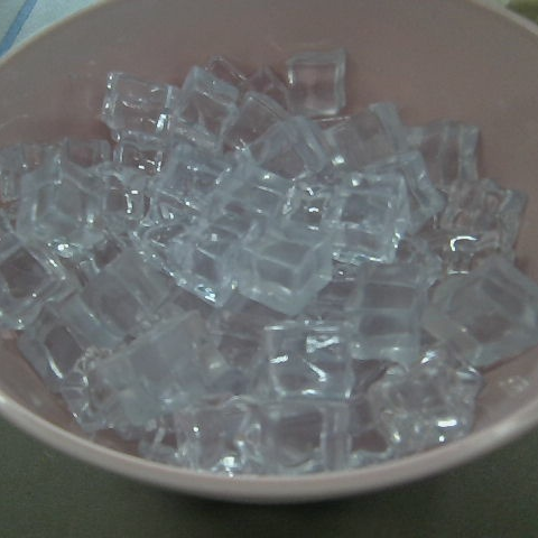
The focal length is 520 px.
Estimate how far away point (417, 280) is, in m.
0.165
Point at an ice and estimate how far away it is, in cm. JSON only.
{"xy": [316, 73], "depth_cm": 22.2}
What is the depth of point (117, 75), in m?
0.201
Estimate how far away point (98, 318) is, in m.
0.161
